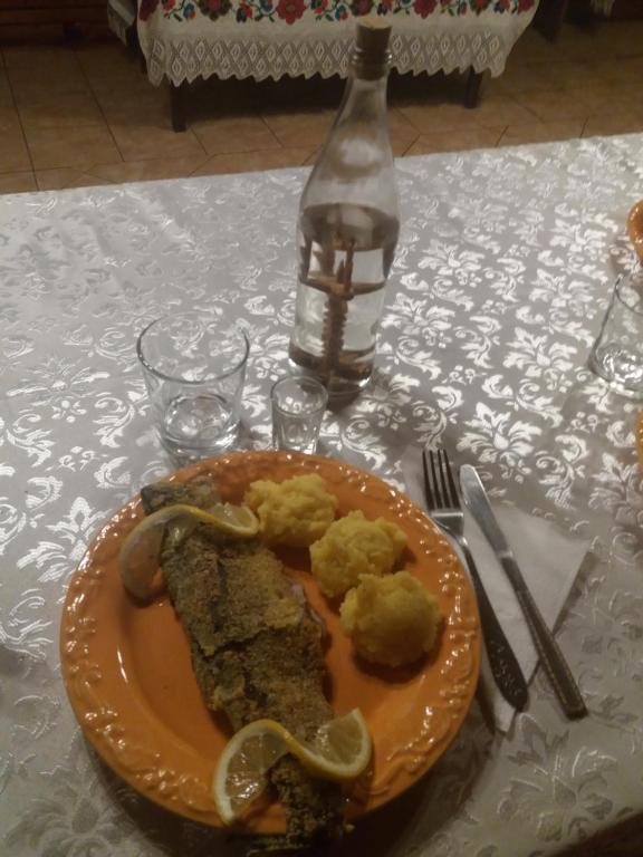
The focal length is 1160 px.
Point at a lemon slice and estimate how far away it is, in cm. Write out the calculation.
Pixel: (277, 741)
Endpoints: (213, 780), (370, 734)
Apparent size = sqrt((370 - 213)^2 + (780 - 734)^2) = 164 px
Real size: about 8.9 cm
Depth = focal length * real size / apparent size = 1160 * 8.9 / 164 = 63.0 cm
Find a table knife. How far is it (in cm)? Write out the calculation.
Pixel: (522, 596)
Endpoints: (462, 466), (581, 716)
Apparent size = sqrt((581 - 462)^2 + (716 - 466)^2) = 277 px
Real size: about 17.8 cm
Depth = focal length * real size / apparent size = 1160 * 17.8 / 277 = 74.5 cm
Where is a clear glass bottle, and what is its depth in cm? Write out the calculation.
Pixel: (349, 229)
Endpoints: (329, 393), (373, 21)
Apparent size = sqrt((373 - 329)^2 + (393 - 21)^2) = 375 px
Real size: about 28.4 cm
Depth = focal length * real size / apparent size = 1160 * 28.4 / 375 = 87.9 cm
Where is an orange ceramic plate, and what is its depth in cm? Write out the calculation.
Pixel: (164, 686)
Endpoints: (64, 676), (479, 636)
Apparent size = sqrt((479 - 64)^2 + (676 - 636)^2) = 417 px
Real size: about 24.8 cm
Depth = focal length * real size / apparent size = 1160 * 24.8 / 417 = 69.0 cm
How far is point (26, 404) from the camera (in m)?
0.862
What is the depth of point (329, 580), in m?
0.731
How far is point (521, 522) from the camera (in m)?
0.806
